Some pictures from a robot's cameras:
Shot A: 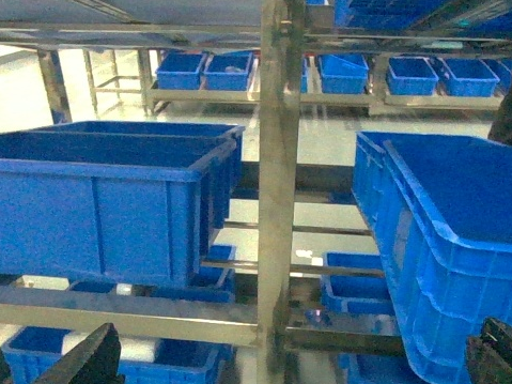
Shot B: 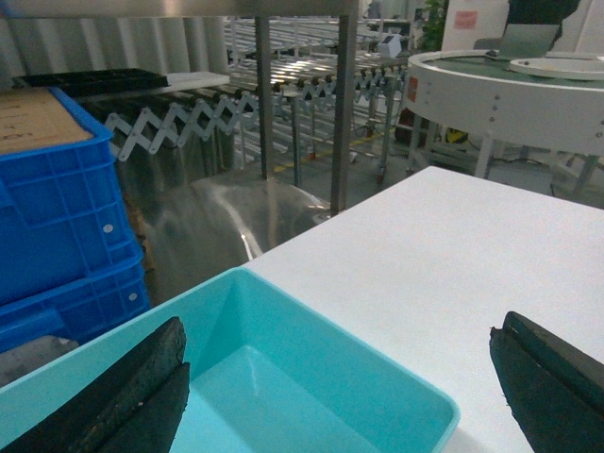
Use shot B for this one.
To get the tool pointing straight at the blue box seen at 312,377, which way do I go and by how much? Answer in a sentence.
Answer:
0.5 centimeters left and 22.4 centimeters down should do it.
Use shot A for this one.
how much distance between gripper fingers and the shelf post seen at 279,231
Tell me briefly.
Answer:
38.4 centimeters away.
